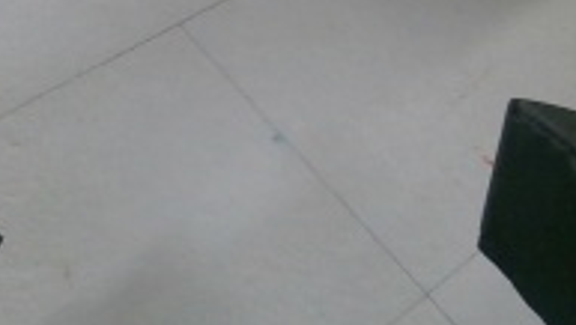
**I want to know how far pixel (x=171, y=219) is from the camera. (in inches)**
~5.8 in

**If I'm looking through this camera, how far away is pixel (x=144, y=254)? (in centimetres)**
~14.1 cm

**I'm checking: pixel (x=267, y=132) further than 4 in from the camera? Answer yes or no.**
Yes

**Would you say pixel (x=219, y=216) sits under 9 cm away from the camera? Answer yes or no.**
No

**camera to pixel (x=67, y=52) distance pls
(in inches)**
~6.5 in

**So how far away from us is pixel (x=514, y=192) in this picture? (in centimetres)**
~9.9 cm

